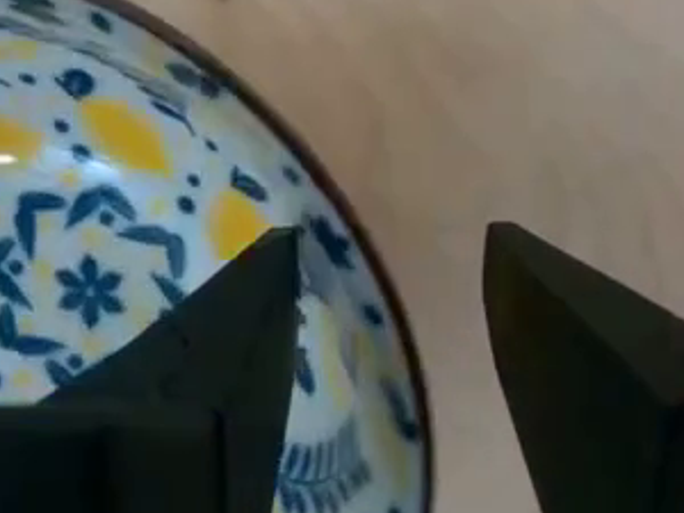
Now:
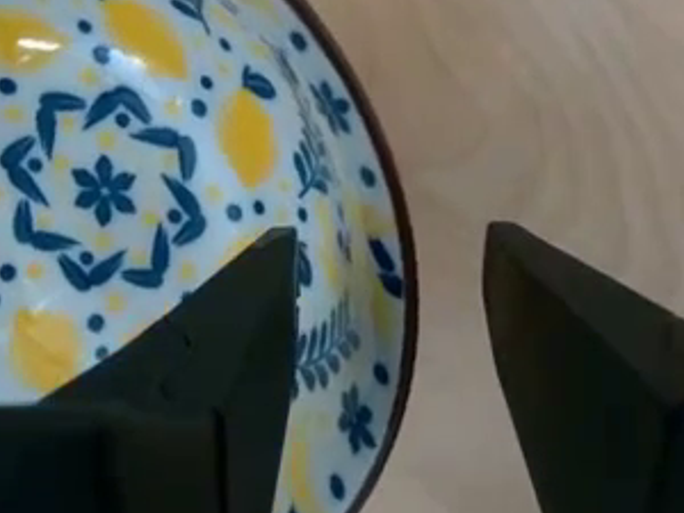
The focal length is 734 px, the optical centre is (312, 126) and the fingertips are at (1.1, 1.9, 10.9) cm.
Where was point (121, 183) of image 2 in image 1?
[108, 283]
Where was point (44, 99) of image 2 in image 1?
[22, 199]
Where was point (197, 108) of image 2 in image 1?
[184, 205]
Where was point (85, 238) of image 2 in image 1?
[72, 341]
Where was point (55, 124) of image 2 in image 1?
[35, 224]
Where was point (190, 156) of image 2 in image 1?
[179, 253]
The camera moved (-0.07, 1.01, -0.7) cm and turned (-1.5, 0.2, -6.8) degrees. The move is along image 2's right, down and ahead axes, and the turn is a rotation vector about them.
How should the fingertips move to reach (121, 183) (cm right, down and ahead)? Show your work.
Match in image 1: (108, 283)
Lens distortion: small
Corrected for the turn = (108, 283) rotated by (1.5, -0.2, 6.8) degrees = (90, 238)
Disparity in y = 238 - 183 = 55 px
Pixels from centre = 238 - 126 = 112 px
Depth = (focal length · move down - pixels from centre · move ahead) / disparity = (734 · 1.01 - 112 · (-0.7)) / 55 = (741.34 - (-78.4)) / 55 = 819.74 / 55 = 14.9 cm
Right of the camera = (x - centre x) · depth / focal length = (121 - 312) · 14.9 / 734 = -3.9 cm
Down from the camera = (y - centre y) · depth / focal length = (183 - 126) · 14.9 / 734 = 1.2 cm
From the fingertips = (right, down, depth) - fingertips = (-3.9, 1.2, 14.9) - (1.1, 1.9, 10.9) = (-5.0, -0.7, 4.0) cm
Between the fingers? no
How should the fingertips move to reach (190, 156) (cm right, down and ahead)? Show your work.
Match in image 1: (179, 253)
Lens distortion: small
Corrected for the turn = (179, 253) rotated by (1.5, -0.2, 6.8) degrees = (164, 217)
Disparity in y = 217 - 156 = 61 px
Pixels from centre = 217 - 126 = 91 px
Depth = (focal length · move down - pixels from centre · move ahead) / disparity = (734 · 1.01 - 91 · (-0.7)) / 61 = (741.34 - (-63.7)) / 61 = 805.04 / 61 = 13.2 cm
Right of the camera = (x - centre x) · depth / focal length = (190 - 312) · 13.2 / 734 = -2.2 cm
Down from the camera = (y - centre y) · depth / focal length = (156 - 126) · 13.2 / 734 = 0.5 cm
From the fingertips = (right, down, depth) - fingertips = (-2.2, 0.5, 13.2) - (1.1, 1.9, 10.9) = (-3.3, -1.4, 2.3) cm
Between the fingers? no
